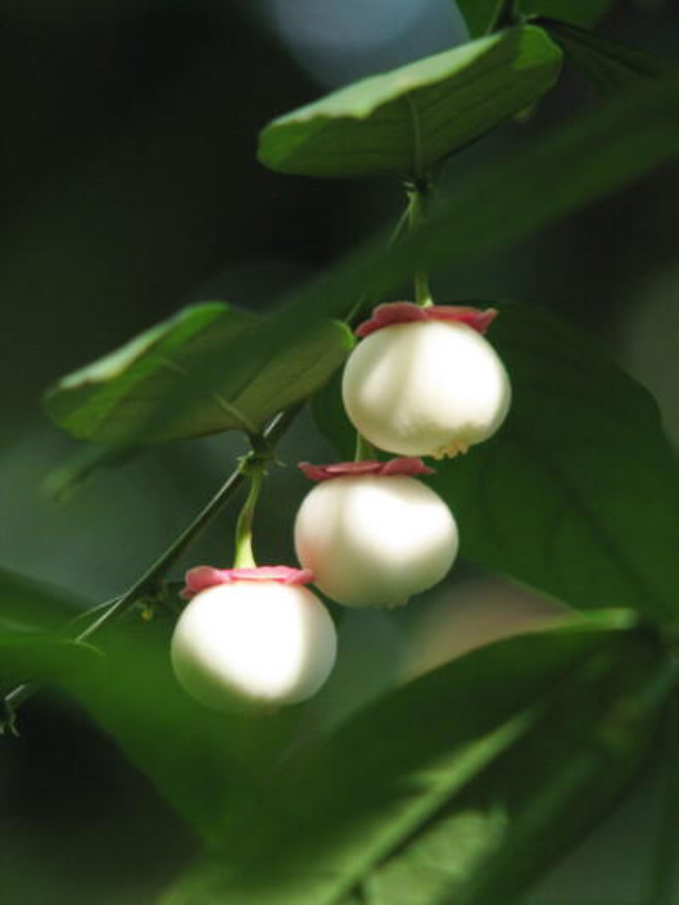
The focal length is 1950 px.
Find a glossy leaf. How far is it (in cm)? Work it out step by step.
Pixel: (428, 770)
Opposite edges: (163, 902), (652, 647)
Size in the image = sqrt((652 - 163)^2 + (902 - 647)^2) = 551 px
Physical size: about 5.0 cm
Distance from the camera = focal length * physical size / size in the image = 1950 * 5.0 / 551 = 17.7 cm
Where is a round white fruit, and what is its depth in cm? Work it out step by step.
Pixel: (426, 387)
Opposite edges: (343, 386), (510, 389)
Size in the image = sqrt((510 - 343)^2 + (389 - 386)^2) = 167 px
Physical size: about 1.5 cm
Distance from the camera = focal length * physical size / size in the image = 1950 * 1.5 / 167 = 17.5 cm
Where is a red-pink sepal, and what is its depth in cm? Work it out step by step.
Pixel: (426, 314)
Opposite edges: (357, 328), (496, 314)
Size in the image = sqrt((496 - 357)^2 + (328 - 314)^2) = 140 px
Physical size: about 1.3 cm
Distance from the camera = focal length * physical size / size in the image = 1950 * 1.3 / 140 = 18.1 cm
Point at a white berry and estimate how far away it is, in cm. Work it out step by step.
Pixel: (253, 646)
Opposite edges: (172, 654), (335, 637)
Size in the image = sqrt((335 - 172)^2 + (654 - 637)^2) = 164 px
Physical size: about 1.5 cm
Distance from the camera = focal length * physical size / size in the image = 1950 * 1.5 / 164 = 17.8 cm
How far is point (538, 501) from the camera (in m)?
0.197
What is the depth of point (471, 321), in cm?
18.2
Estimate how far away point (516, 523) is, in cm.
19.8
